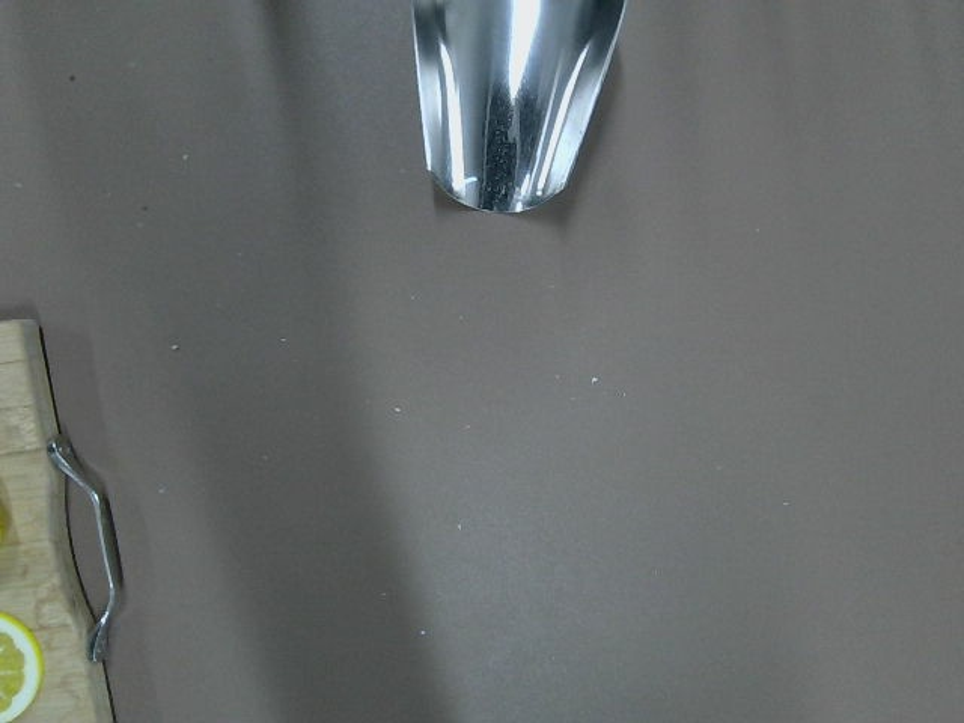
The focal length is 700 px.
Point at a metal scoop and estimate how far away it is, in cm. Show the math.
Position in the image: (509, 68)
Edge pixels: (420, 106), (592, 106)
Apparent span = 592 - 420 = 172 px
Real span: about 8.0 cm
Distance from the camera = focal length * real span / apparent span = 700 * 8.0 / 172 = 32.6 cm
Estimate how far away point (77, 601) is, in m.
0.352
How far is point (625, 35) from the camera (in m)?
0.348
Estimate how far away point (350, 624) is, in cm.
36.4
